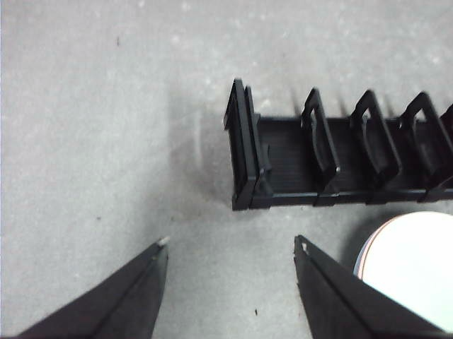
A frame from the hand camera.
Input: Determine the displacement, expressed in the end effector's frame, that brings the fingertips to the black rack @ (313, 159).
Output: Right 3.7 in, down 1.9 in and forward 9.8 in
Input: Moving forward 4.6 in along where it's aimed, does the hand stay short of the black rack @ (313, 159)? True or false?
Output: True
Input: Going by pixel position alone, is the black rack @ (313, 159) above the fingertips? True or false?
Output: True
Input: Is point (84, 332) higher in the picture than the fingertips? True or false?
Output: False
